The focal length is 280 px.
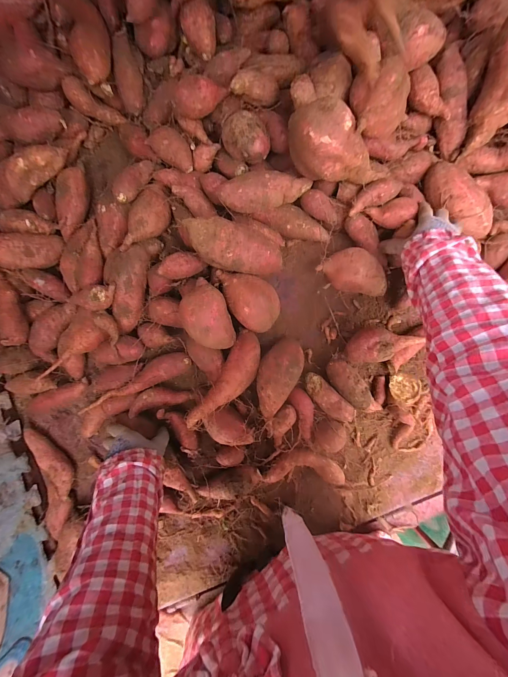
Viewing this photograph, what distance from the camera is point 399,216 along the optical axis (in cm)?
49.6

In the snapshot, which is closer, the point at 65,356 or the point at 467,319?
the point at 467,319

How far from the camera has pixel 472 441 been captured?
0.751ft

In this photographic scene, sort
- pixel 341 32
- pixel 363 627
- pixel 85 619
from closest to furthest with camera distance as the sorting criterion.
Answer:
1. pixel 363 627
2. pixel 85 619
3. pixel 341 32

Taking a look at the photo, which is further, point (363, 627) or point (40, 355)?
point (40, 355)

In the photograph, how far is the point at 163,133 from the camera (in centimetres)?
50.2

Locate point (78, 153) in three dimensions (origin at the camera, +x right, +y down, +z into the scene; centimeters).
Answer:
(-36.3, -38.4, 57.0)

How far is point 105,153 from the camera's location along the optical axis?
594 mm

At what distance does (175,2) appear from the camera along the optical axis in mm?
477

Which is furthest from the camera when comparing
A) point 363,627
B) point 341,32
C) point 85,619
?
point 341,32

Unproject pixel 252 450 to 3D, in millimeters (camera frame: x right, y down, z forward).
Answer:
(-3, 224, 550)

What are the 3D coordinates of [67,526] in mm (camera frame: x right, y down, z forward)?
(-361, 365, 534)

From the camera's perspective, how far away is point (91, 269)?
0.514 metres

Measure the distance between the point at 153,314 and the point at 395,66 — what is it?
0.543 meters

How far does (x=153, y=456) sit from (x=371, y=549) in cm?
33.1

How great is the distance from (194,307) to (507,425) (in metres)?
0.397

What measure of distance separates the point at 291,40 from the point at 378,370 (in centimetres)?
67.5

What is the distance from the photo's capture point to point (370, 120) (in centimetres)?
42.6

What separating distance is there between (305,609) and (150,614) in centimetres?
21.5

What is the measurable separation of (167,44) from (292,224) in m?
0.422

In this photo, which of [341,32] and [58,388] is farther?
[58,388]

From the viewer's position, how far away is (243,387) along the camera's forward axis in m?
0.505

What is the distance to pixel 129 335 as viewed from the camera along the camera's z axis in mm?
553
